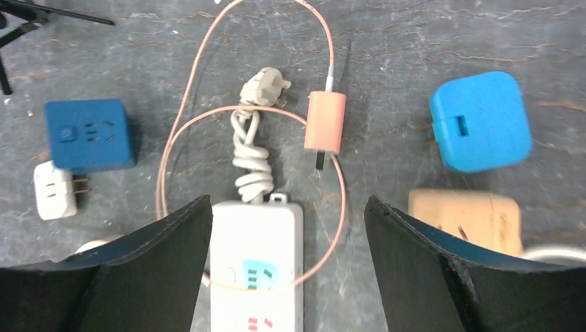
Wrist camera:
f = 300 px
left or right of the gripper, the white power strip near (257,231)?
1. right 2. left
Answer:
2. left
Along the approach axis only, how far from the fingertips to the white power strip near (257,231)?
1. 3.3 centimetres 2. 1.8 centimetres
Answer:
1. 3.3 centimetres
